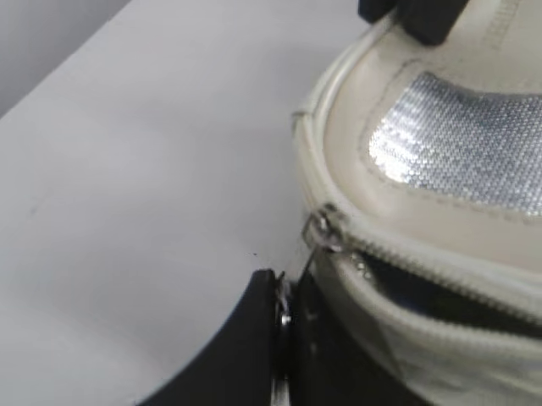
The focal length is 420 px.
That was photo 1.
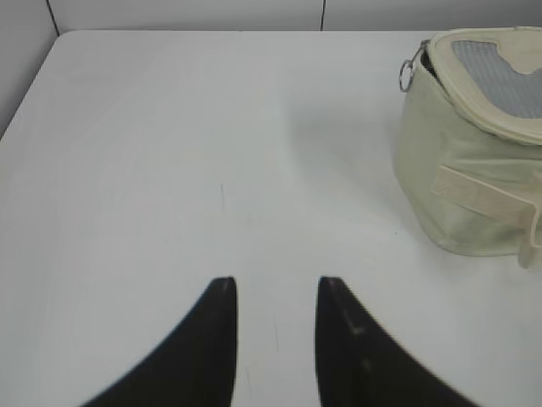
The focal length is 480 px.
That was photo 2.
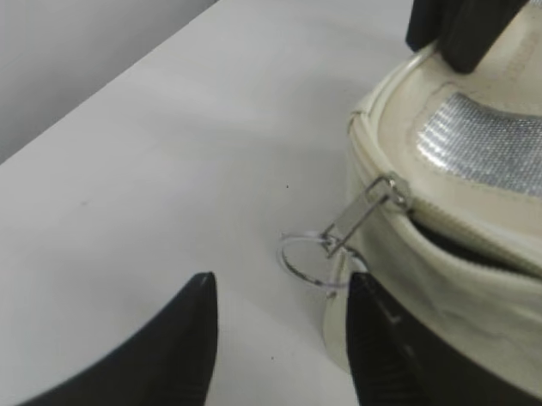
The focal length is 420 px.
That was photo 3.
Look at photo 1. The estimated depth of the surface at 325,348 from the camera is 79 mm.
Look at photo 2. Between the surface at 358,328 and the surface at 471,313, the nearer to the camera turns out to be the surface at 358,328.
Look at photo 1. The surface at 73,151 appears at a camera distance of 289 mm.
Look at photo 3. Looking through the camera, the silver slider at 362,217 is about 129 mm away.
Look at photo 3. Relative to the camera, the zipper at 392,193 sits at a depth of 113 mm.
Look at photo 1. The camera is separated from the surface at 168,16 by 365 mm.
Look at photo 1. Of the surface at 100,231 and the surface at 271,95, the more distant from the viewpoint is the surface at 271,95.
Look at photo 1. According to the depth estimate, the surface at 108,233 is 249 mm from the camera.
